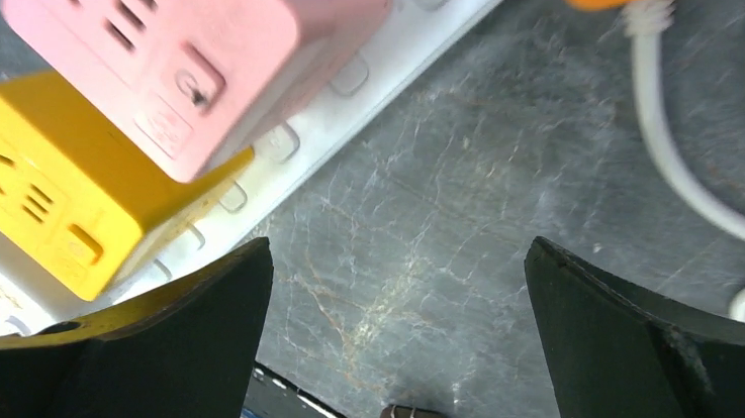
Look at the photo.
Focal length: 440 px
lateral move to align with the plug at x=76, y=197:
9.6 cm to the left
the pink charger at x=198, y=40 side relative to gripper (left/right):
left
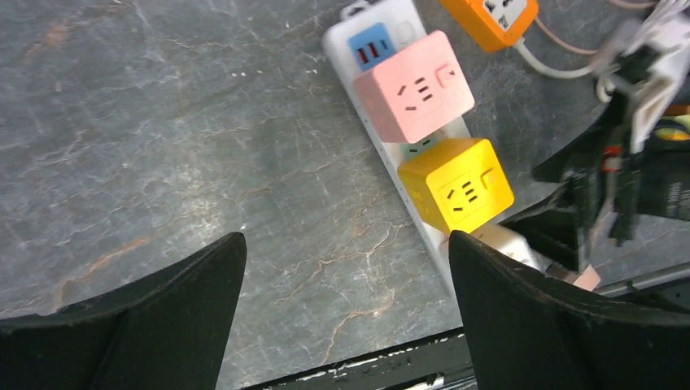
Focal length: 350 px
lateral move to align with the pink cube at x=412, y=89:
4.5 cm to the right
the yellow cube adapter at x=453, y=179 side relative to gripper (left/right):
right
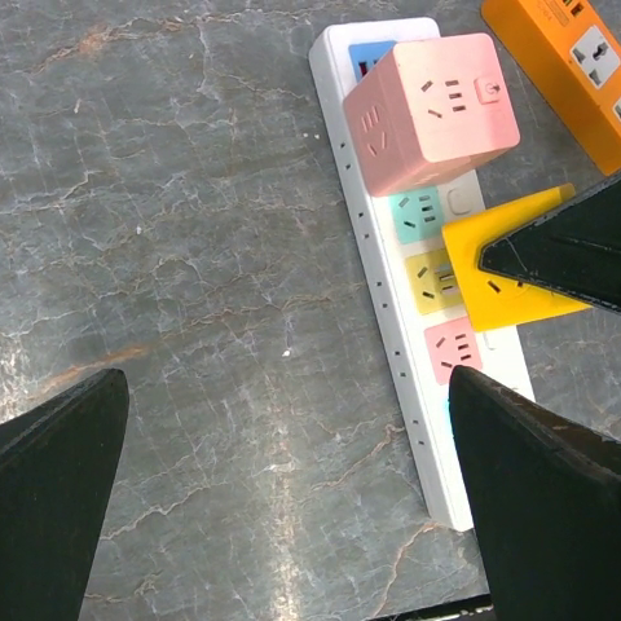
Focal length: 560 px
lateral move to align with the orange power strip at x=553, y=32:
17.7 cm to the right
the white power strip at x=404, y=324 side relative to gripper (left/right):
right
